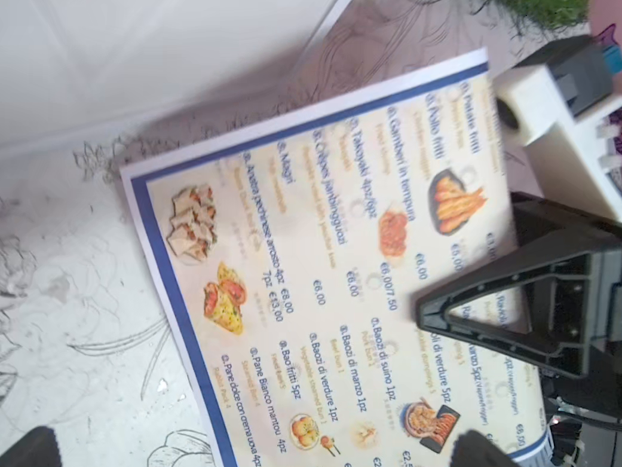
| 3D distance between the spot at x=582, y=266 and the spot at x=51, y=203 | 10.0 inches. |
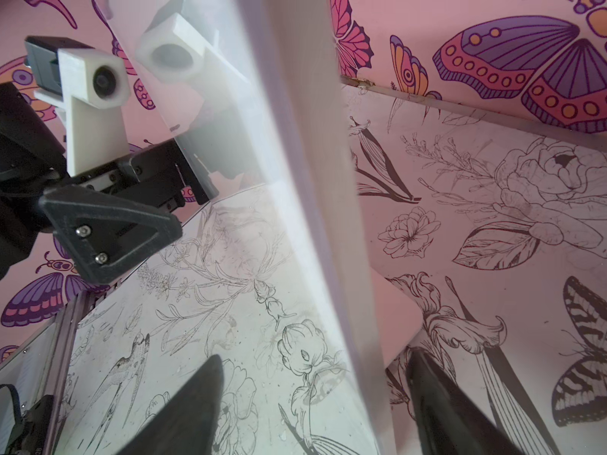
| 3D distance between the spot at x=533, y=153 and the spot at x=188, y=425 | 13.7 inches. |
